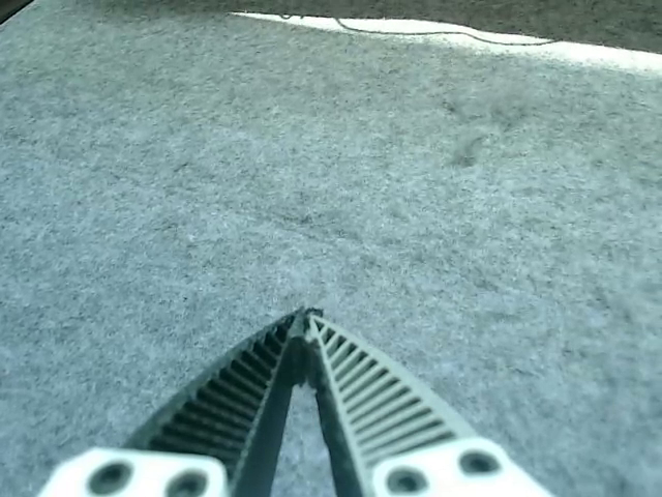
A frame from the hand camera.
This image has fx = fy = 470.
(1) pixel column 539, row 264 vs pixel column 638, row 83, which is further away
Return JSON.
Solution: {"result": "pixel column 638, row 83"}
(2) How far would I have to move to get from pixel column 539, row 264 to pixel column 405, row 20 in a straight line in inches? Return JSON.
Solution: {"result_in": 8.9}
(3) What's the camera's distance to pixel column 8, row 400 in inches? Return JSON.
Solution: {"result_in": 7.9}
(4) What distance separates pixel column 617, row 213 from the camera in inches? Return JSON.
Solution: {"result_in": 8.9}
